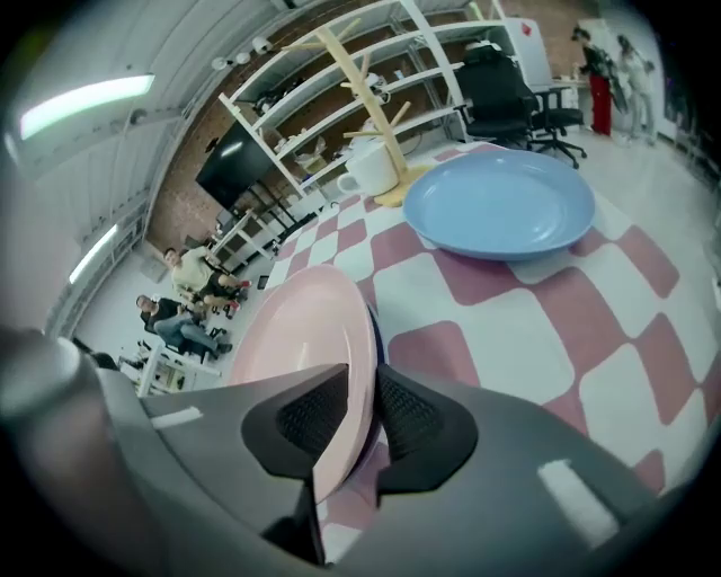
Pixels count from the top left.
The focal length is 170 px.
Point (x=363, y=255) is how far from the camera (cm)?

About 26.2 cm.

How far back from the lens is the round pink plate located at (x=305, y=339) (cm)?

About 17.1 cm.

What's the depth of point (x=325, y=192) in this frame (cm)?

About 236.0 cm.

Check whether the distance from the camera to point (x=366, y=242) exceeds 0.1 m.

Yes.

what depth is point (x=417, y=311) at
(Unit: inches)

About 6.4 in.

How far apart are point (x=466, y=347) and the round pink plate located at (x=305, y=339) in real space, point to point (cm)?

About 15.4 cm.

